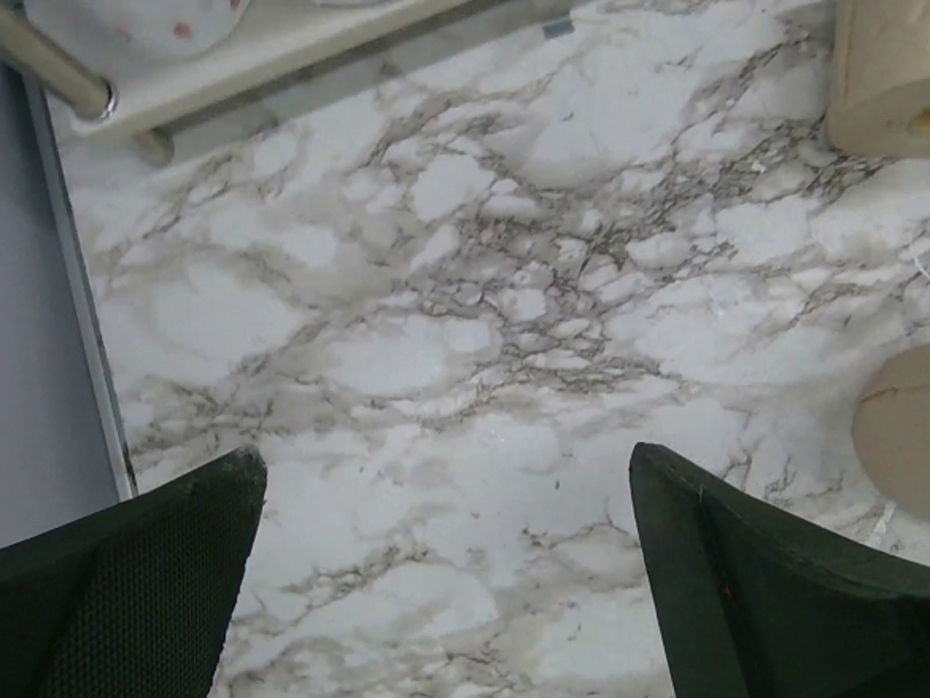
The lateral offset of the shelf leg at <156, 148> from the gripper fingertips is 0.21 metres left.
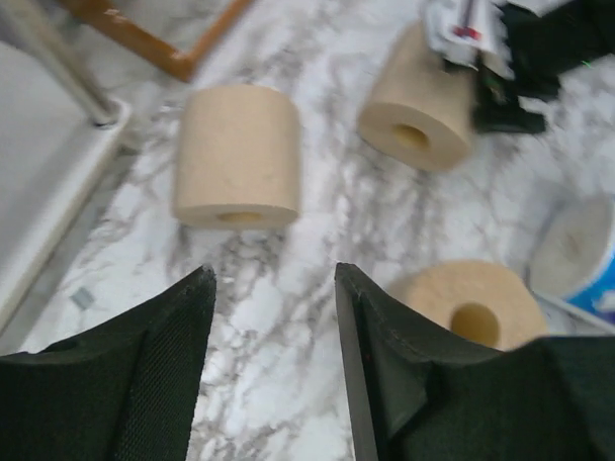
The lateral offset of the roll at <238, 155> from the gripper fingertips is 0.04 metres left.
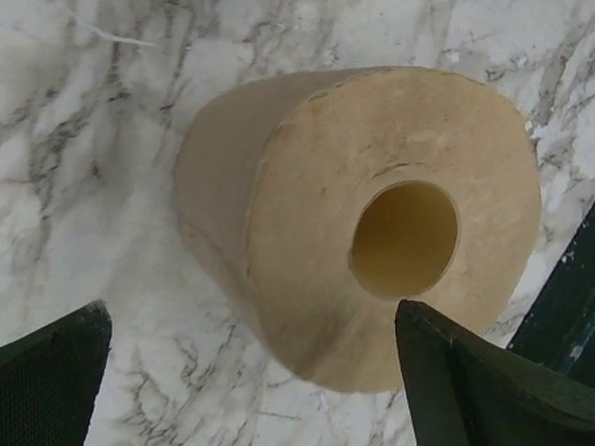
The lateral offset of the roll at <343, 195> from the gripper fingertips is 0.03 metres right.
